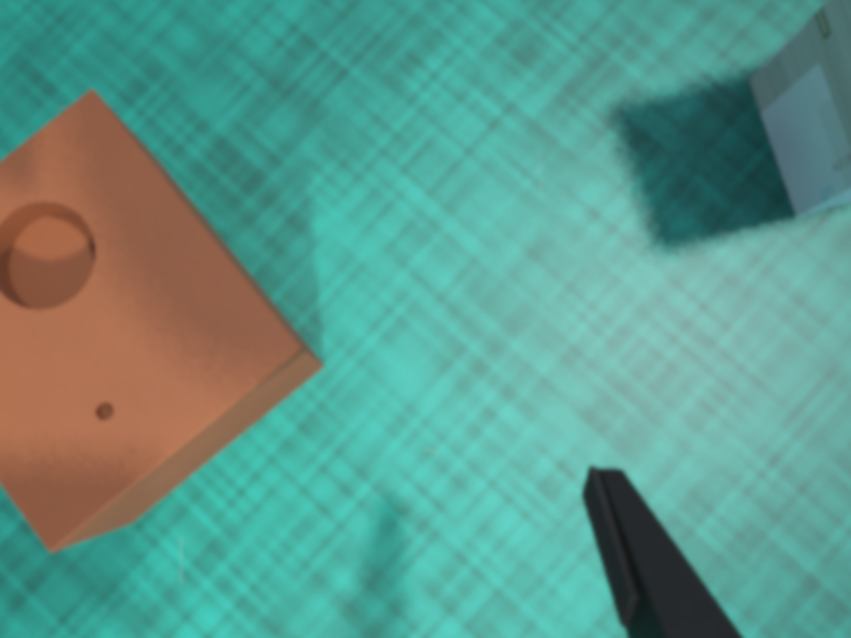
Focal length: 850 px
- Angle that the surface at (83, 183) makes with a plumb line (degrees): 90 degrees
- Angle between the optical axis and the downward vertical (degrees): 7 degrees
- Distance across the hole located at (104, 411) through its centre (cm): 0.4cm
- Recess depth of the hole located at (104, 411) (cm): 0.3cm
